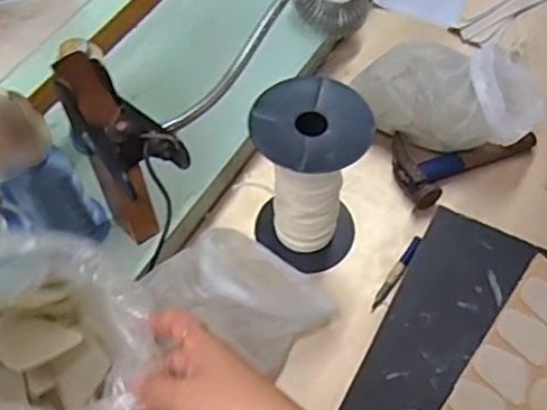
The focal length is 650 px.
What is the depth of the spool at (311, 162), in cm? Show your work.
Edge pixels: (311, 75), (311, 273)
True size parallel to the image plane ≈ 17.7 cm
Size in the image = 273 − 75 = 198 px
Depth = focal length × true size / size in the image = 650 × 17.7 / 198 = 58.1 cm
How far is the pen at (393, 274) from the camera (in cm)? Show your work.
Edge pixels: (421, 237), (371, 308)
True size parallel to the image plane ≈ 8.4 cm
Size in the image = √((421 − 371)² + (308 − 237)²) = 87 px
Depth = focal length × true size / size in the image = 650 × 8.4 / 87 = 62.8 cm
